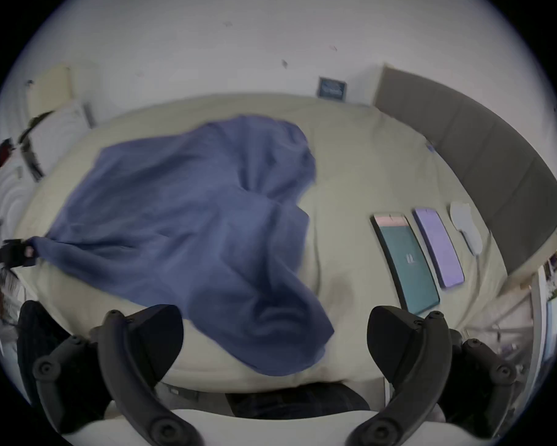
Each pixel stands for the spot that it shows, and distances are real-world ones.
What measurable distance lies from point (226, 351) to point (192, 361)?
0.038 meters

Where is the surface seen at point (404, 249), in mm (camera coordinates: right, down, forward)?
(184, 38, 208)

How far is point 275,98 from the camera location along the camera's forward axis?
69.2cm

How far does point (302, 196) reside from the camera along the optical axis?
0.853 ft

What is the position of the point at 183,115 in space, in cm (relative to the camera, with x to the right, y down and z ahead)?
(-35.0, -40.2, 50.5)

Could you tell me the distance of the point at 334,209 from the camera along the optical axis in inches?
9.80

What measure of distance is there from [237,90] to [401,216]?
1101mm

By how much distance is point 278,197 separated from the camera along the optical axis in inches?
9.84

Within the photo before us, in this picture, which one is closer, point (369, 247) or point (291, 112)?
point (369, 247)

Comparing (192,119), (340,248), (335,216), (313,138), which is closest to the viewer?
(340,248)

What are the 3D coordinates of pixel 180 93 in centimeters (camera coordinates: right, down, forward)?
(-62.7, -83.8, 79.7)

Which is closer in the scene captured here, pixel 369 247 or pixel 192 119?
pixel 369 247

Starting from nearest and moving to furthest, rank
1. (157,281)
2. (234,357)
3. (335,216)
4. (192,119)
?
(234,357) < (157,281) < (335,216) < (192,119)

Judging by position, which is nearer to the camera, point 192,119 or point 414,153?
point 414,153

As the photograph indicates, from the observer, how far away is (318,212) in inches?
9.59

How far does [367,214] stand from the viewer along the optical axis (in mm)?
249

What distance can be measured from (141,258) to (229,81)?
43.63 inches

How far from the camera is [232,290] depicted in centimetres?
18.4

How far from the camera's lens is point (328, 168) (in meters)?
0.310

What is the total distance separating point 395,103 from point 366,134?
1.498 ft

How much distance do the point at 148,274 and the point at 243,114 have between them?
52.8cm

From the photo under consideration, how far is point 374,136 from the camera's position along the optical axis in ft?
1.418

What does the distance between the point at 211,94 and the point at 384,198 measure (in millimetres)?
1130
